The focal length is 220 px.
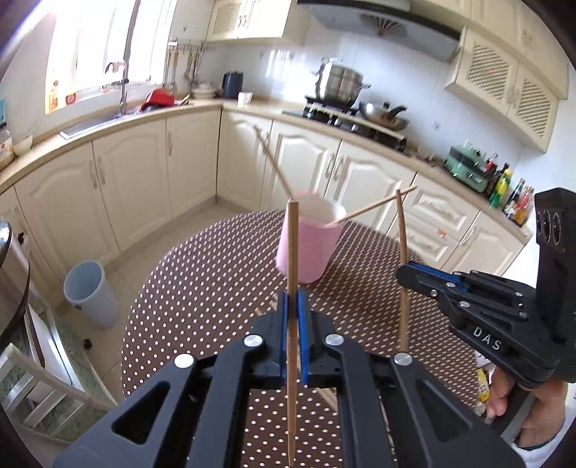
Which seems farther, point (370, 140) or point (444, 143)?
point (444, 143)

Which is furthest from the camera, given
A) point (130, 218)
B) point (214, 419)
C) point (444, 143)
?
point (444, 143)

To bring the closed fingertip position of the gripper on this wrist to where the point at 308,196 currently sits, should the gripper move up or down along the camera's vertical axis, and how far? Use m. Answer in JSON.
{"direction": "up", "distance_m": 0.102}

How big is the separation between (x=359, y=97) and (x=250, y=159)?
3.125ft

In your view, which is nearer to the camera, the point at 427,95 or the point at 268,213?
the point at 268,213

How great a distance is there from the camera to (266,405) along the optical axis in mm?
197

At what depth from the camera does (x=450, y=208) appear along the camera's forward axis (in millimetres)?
931

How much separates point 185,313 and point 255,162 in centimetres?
127.4

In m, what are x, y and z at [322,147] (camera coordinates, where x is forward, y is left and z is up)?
(1.111, -0.170, 0.506)

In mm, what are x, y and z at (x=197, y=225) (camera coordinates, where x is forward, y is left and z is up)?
(1466, 654, 107)

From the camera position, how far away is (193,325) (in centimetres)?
24.9

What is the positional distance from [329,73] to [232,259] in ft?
4.193

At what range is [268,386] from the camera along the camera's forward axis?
0.213 ft

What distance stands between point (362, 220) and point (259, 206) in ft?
2.396

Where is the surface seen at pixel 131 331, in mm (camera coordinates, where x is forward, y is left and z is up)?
(215, 205, -116)

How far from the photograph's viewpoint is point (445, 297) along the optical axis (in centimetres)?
11.0

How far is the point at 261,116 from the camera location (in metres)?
1.174

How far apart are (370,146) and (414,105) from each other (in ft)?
2.358

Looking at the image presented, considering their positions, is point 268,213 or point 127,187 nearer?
point 268,213

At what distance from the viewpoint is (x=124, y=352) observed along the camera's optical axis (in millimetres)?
190

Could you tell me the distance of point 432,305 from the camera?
1.152 ft

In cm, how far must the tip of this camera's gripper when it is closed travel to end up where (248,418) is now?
17.1

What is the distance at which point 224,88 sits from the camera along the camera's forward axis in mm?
1476

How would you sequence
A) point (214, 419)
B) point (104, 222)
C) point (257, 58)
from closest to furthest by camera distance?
point (214, 419) < point (104, 222) < point (257, 58)

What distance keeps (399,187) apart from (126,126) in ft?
4.610

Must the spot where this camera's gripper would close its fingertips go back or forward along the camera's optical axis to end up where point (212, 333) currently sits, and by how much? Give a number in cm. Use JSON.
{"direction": "forward", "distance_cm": 11.9}

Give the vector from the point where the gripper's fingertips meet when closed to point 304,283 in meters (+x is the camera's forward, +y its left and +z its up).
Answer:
(0.216, -0.023, -0.032)
